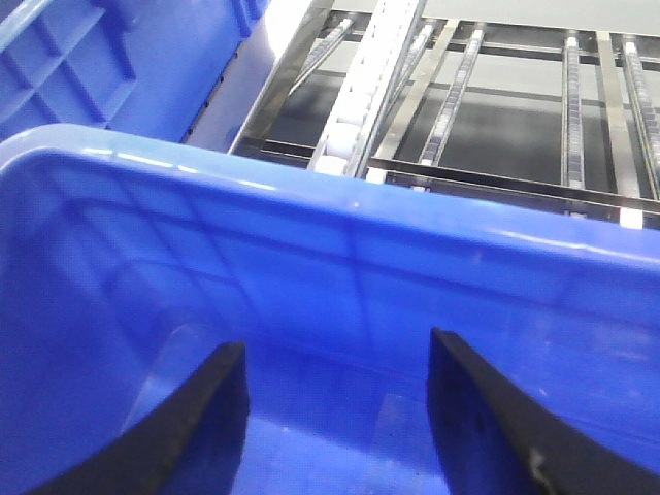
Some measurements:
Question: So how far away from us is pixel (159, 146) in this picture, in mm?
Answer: Roughly 175 mm

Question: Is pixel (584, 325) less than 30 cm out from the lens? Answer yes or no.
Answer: Yes

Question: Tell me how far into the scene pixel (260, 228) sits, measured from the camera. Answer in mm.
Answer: Roughly 181 mm

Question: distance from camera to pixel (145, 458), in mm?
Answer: Roughly 71 mm

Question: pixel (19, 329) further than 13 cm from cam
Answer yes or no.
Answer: Yes

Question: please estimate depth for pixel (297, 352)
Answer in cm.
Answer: Roughly 30.4 cm

